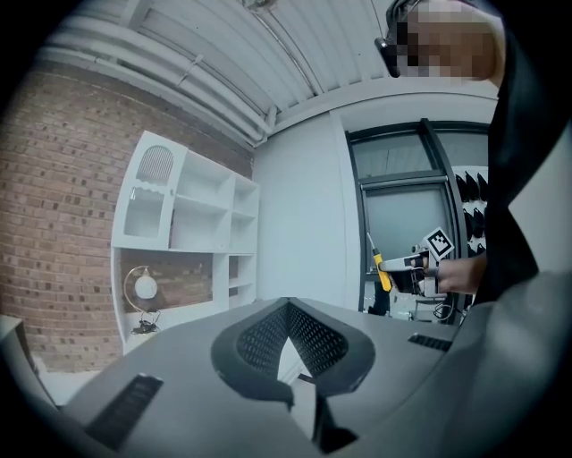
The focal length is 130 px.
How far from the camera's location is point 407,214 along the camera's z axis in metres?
0.998

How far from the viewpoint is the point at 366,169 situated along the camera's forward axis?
1290mm

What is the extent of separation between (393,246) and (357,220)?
1.681 ft

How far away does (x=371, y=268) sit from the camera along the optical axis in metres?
1.101

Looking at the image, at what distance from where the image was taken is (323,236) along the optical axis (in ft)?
3.527

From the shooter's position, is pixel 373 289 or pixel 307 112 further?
pixel 307 112

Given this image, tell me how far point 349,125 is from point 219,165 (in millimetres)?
1483

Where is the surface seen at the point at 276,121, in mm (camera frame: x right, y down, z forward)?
(-115, -1363, 1428)

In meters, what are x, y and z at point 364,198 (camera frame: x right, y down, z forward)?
(0.763, -0.304, 1.187)

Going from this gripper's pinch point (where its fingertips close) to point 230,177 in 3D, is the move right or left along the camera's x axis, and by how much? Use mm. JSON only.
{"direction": "left", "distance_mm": 483}

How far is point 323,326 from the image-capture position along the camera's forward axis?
0.066m

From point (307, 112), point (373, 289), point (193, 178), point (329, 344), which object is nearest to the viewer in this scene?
point (329, 344)

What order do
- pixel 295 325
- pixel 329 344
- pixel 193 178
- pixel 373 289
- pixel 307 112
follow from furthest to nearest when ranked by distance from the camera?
1. pixel 307 112
2. pixel 373 289
3. pixel 193 178
4. pixel 295 325
5. pixel 329 344

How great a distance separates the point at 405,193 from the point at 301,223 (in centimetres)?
106.1

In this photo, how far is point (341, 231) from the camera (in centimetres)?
100.1

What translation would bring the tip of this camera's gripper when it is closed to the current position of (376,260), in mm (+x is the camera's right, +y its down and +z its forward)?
(228, 28, 196)

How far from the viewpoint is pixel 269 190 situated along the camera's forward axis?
1474mm

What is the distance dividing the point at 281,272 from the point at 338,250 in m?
0.554

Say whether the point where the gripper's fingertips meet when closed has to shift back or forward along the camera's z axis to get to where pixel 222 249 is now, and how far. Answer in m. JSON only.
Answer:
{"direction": "forward", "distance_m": 0.865}

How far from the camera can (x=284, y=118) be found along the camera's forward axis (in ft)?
4.475

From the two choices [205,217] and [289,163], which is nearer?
[205,217]

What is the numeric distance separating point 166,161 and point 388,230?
5.854 feet

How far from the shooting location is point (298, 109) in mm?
1274

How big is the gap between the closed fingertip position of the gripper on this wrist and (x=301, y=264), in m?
1.064

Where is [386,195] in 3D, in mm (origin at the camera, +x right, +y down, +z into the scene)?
(986, -333, 1120)

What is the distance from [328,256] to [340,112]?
58.57 inches

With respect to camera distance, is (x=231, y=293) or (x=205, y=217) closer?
(x=205, y=217)
